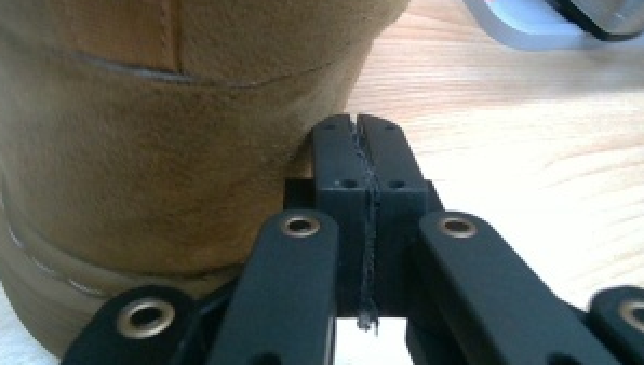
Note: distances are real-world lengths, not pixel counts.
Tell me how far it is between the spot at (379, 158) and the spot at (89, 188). 2.5 inches
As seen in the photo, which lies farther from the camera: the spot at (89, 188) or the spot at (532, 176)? the spot at (532, 176)
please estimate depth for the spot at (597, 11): 10.5 inches
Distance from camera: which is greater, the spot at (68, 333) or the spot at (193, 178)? the spot at (68, 333)
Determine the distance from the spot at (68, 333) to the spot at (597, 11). 12.0 inches
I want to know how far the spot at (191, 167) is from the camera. 4.1 inches
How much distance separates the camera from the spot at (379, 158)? 3.8 inches
